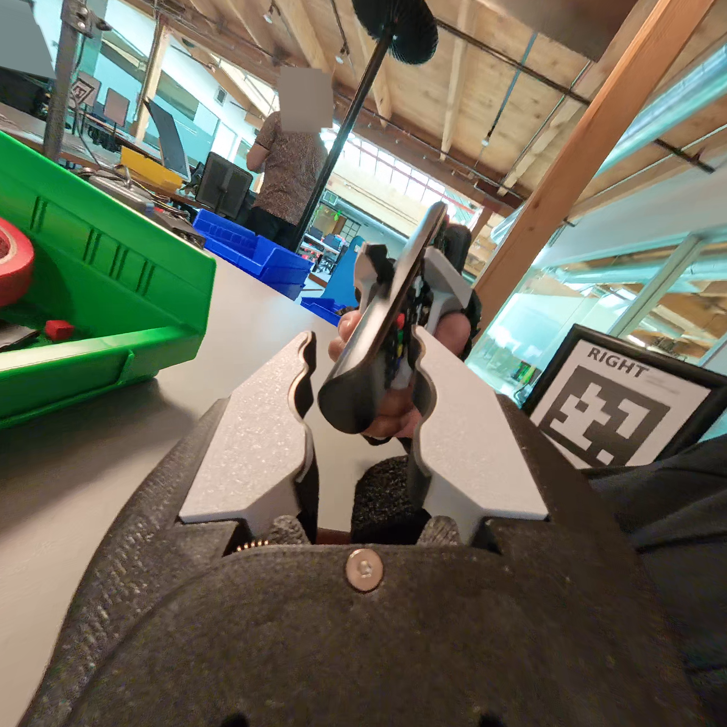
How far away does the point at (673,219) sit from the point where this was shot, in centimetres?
around 261.9 centimetres

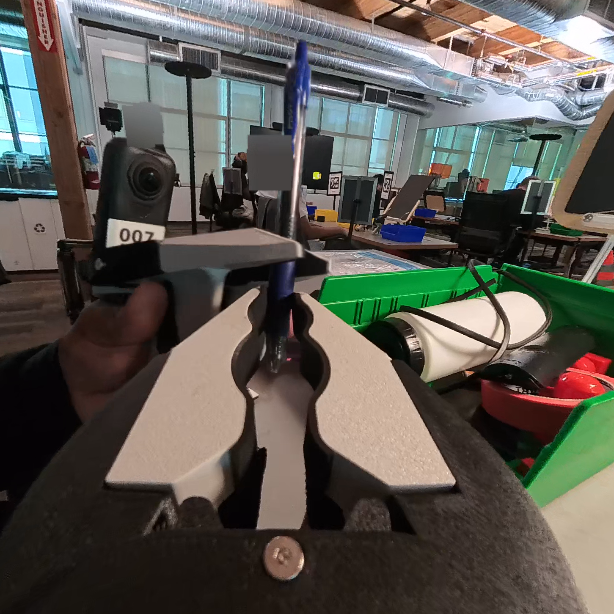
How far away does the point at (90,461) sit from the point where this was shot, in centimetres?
around 6.3 centimetres

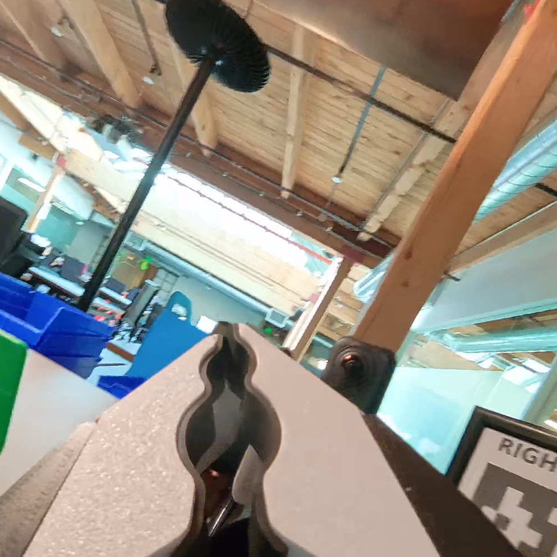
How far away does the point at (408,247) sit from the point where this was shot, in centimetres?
around 185.9 centimetres

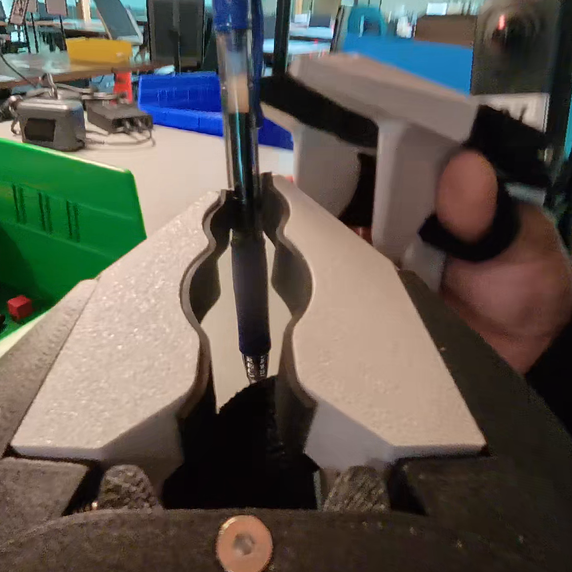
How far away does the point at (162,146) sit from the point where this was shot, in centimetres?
around 63.0 centimetres

